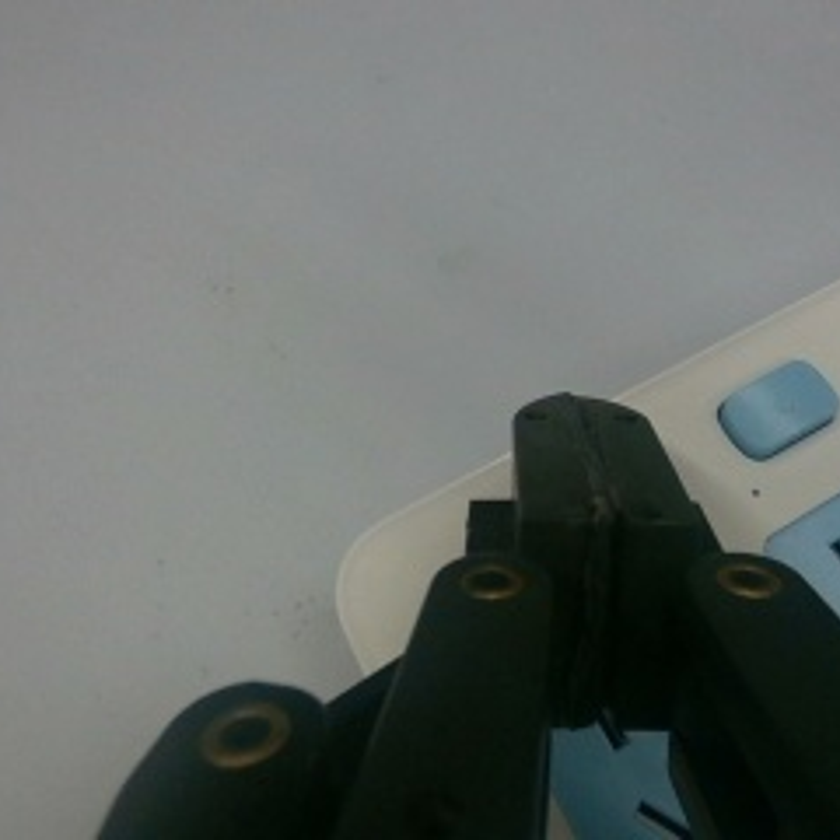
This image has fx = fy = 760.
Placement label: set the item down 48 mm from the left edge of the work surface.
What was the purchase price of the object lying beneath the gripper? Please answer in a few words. Cannot be determined from the photo.
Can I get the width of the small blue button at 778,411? 0.5 inches
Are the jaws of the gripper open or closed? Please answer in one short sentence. The jaws of the gripper are closed.
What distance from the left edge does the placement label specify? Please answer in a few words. 48 mm
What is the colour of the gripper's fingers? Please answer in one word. Black
